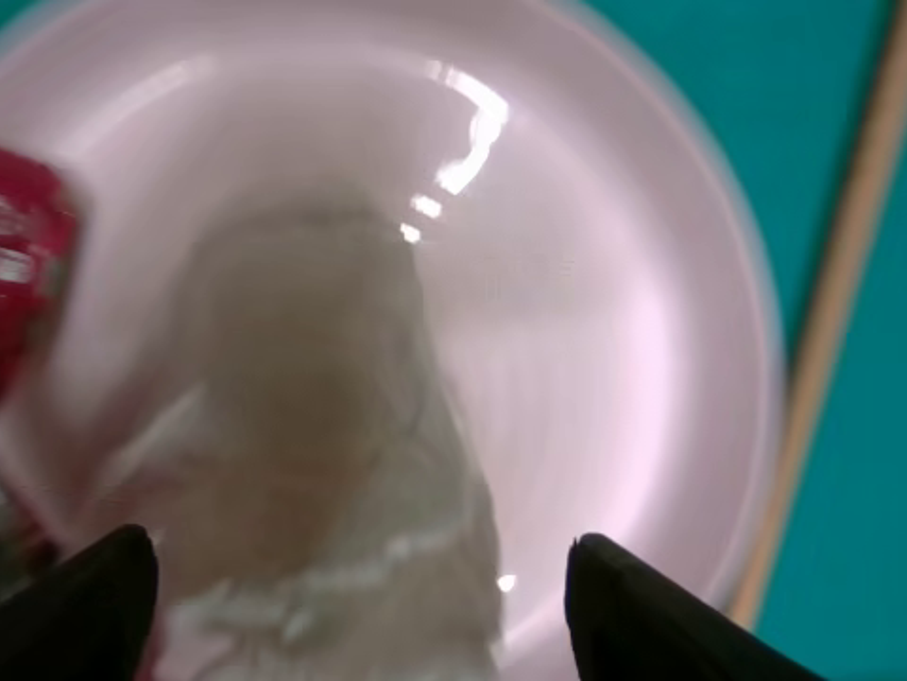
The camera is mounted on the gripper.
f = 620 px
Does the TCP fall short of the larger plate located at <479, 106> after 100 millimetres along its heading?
no
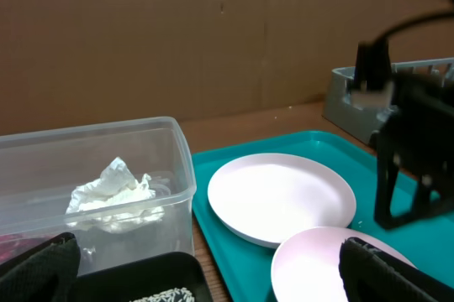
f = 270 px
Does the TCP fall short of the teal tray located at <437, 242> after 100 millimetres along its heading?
yes
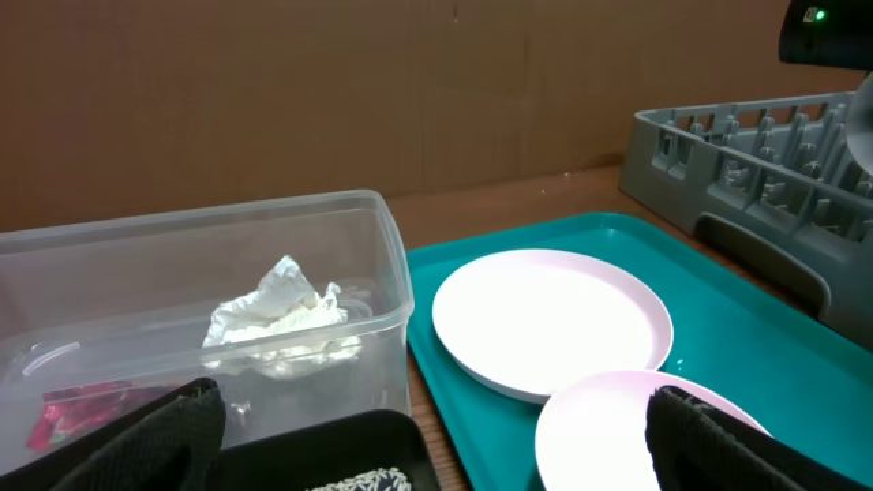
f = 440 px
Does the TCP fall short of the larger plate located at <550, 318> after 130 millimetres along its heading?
yes
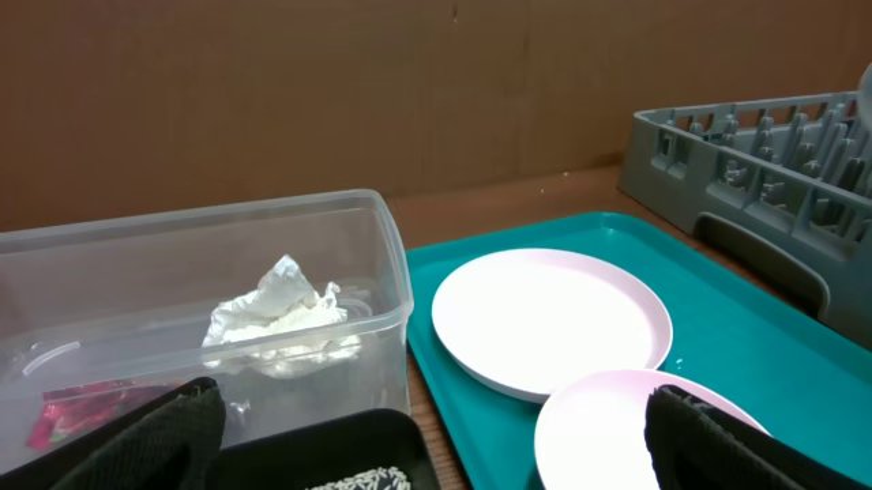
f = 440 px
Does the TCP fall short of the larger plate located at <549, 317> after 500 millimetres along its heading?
no
